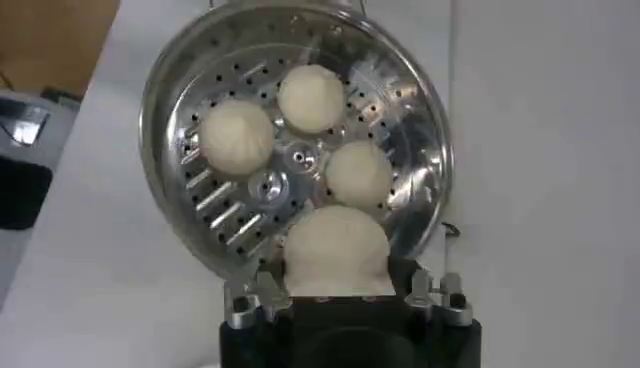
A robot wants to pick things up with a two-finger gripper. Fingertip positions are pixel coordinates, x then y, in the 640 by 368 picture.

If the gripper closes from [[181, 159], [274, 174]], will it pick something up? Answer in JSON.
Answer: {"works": false, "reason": "slips"}

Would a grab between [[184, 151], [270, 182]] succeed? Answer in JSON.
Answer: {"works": false, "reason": "slips"}

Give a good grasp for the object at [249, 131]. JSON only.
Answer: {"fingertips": [[190, 132], [281, 145]]}

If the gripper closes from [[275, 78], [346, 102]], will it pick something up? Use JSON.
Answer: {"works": true}

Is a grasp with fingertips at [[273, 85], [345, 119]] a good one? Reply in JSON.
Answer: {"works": true}

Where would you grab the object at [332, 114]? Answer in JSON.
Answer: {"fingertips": [[273, 83], [345, 122]]}

